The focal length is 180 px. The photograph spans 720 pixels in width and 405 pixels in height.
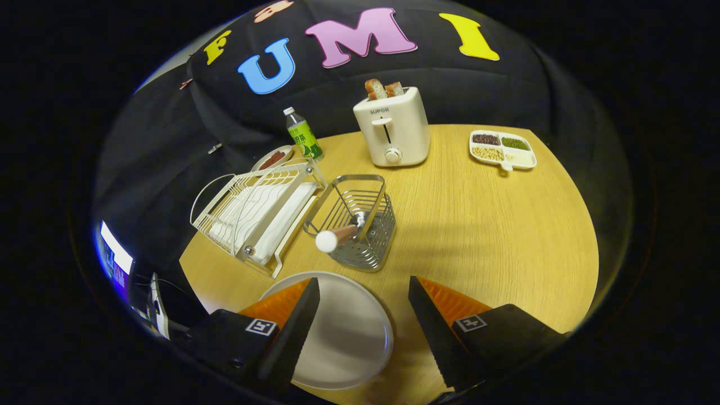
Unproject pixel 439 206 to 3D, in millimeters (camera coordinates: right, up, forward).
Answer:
(119, 7, 283)

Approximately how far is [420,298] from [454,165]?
1.067ft

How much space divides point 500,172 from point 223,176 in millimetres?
1279

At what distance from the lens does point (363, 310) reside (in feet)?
0.61

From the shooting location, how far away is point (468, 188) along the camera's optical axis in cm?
28.8

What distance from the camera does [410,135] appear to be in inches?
12.32

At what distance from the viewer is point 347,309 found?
0.19 meters

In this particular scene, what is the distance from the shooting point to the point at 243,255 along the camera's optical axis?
0.736 feet

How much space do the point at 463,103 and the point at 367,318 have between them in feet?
2.39

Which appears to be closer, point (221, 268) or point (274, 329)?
point (274, 329)

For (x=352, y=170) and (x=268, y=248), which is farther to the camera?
(x=352, y=170)

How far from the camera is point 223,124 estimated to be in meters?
0.73

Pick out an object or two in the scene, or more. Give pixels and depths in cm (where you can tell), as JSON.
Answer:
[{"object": "green-labelled bottle", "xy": [302, 135], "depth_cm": 46.2}, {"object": "white dish rack", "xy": [256, 211], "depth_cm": 43.8}, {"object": "cream toaster", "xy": [392, 126], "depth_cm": 30.3}, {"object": "metal wire basket", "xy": [354, 222]}, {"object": "white plate", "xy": [343, 332], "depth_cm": 17.3}, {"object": "wooden table", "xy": [484, 225], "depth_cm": 23.0}]

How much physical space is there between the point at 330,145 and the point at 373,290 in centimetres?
55.9

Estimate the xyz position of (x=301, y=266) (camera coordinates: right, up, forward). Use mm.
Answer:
(-107, -109, 281)

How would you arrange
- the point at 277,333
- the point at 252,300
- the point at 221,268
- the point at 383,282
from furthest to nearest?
the point at 221,268
the point at 252,300
the point at 383,282
the point at 277,333

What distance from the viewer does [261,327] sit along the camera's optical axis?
2.37 inches

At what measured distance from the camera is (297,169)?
0.37 meters
